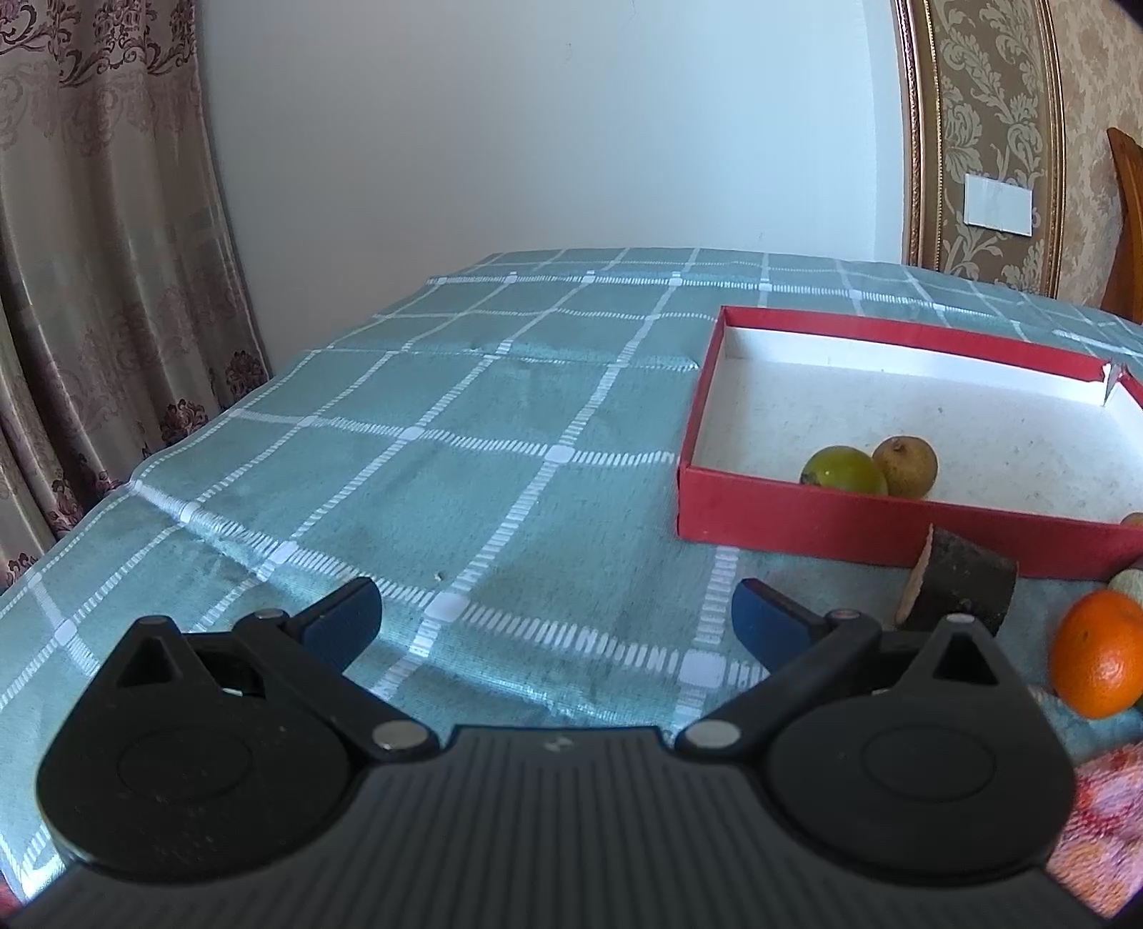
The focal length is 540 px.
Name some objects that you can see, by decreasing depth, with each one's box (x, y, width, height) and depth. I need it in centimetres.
red and white box: [677, 307, 466, 273], 31.8 cm
brown round fruit: [872, 436, 66, 63], 18.1 cm
green lime: [800, 446, 88, 49], 17.0 cm
dark brown cylindrical chunk: [894, 526, 124, 109], 12.5 cm

